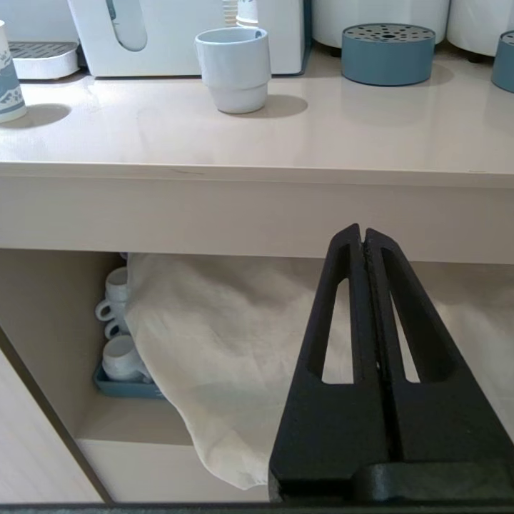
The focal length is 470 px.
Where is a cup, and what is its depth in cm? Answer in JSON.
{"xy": [234, 56], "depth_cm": 46.2}
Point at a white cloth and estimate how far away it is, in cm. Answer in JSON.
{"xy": [218, 308], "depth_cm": 72.1}
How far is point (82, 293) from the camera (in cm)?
75.0
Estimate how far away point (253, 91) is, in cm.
49.4
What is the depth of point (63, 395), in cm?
70.9
